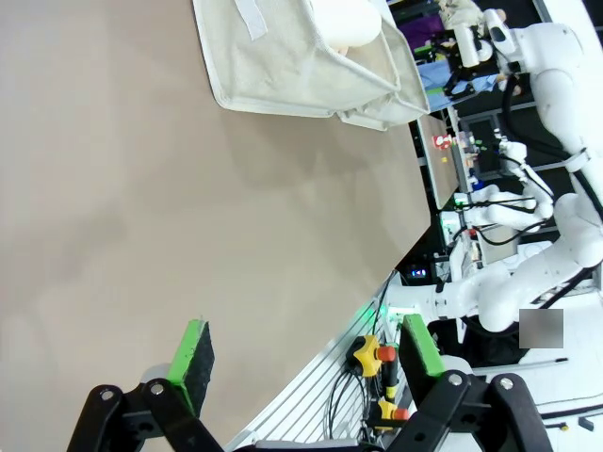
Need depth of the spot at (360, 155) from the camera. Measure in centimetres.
around 65.5 centimetres

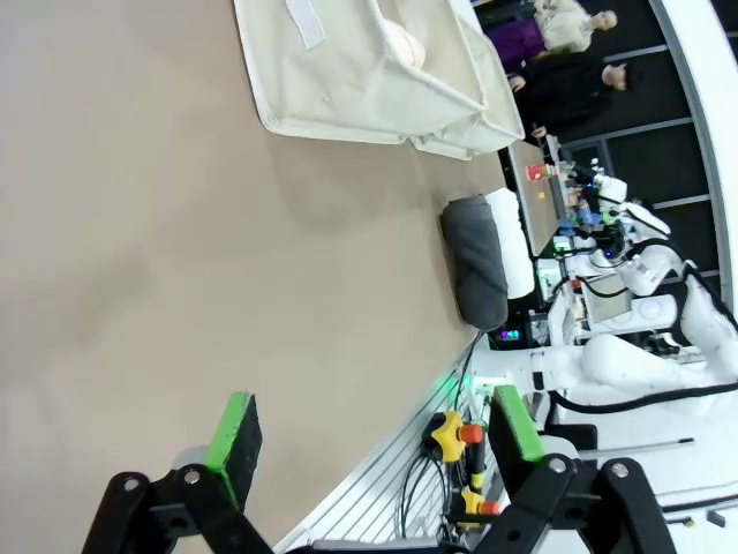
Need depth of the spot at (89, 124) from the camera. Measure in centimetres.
around 20.7 centimetres

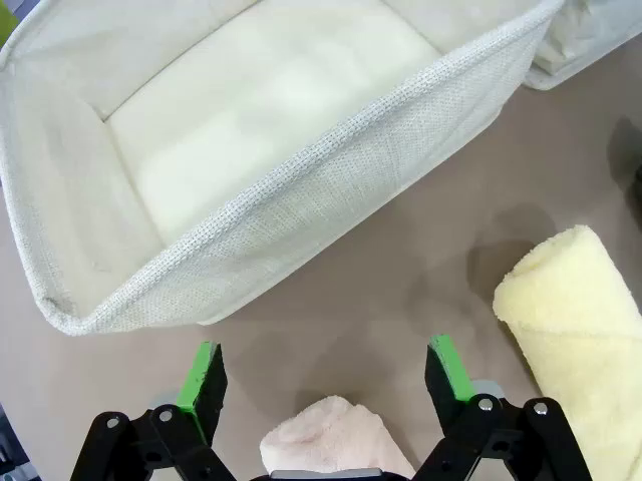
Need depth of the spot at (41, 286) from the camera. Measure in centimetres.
around 12.4 centimetres

